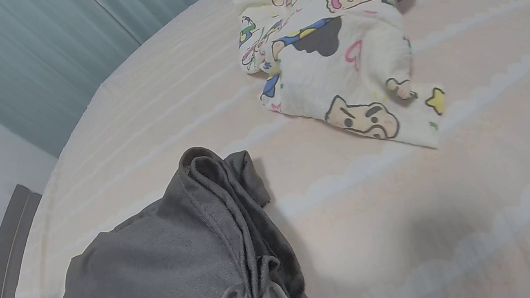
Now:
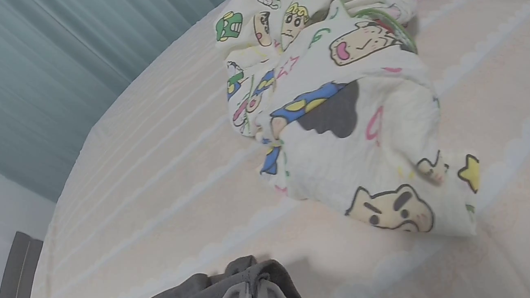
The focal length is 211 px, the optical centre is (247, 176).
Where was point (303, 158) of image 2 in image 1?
[294, 71]
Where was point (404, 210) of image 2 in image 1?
[374, 117]
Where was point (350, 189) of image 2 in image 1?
[329, 95]
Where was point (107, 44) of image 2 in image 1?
[124, 3]
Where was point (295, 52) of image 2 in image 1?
[300, 5]
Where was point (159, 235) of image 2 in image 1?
[164, 156]
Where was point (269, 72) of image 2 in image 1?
[277, 22]
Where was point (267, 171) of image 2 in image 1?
[266, 93]
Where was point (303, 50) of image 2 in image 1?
[306, 3]
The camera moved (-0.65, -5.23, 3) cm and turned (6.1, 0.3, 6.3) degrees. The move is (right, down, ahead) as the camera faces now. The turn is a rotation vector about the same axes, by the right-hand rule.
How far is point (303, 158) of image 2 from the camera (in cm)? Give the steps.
In image 1: (294, 71)
Lens distortion: too large to triangulate
Depth ≈ 11.6 cm
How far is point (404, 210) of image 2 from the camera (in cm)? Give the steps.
In image 1: (374, 117)
Lens distortion: too large to triangulate
Depth ≈ 9.8 cm
